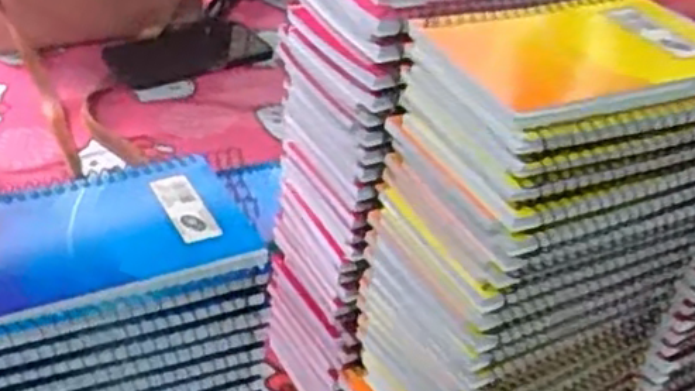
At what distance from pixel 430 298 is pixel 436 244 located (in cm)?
2.8

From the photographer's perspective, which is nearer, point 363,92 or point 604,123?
point 604,123

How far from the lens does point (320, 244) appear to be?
53.8 cm

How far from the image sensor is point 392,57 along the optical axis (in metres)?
0.428

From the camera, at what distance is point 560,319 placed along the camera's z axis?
1.423 ft

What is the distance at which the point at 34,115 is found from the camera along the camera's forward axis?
818 millimetres

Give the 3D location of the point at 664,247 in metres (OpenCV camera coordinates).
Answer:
(0.148, 0.024, 0.447)

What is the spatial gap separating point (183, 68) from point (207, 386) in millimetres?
525

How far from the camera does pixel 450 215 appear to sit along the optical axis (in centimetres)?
41.1

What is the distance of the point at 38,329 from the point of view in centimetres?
37.6

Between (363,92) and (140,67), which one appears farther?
(140,67)

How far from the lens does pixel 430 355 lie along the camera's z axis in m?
0.448

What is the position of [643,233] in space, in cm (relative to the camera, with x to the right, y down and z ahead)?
(13.1, 1.7, 42.3)

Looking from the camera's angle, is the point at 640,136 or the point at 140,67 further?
the point at 140,67

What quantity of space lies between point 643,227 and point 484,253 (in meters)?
0.077

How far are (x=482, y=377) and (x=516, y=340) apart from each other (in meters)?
0.023

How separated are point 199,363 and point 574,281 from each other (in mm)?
175

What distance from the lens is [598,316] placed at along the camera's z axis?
0.453 meters

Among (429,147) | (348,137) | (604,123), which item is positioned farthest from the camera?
(348,137)

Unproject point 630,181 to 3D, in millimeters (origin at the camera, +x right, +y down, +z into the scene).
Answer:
(117, -6, 392)

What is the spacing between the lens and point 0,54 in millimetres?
883

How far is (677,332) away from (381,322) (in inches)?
6.39

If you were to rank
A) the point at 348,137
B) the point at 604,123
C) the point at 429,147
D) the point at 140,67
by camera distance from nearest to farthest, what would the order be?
the point at 604,123
the point at 429,147
the point at 348,137
the point at 140,67
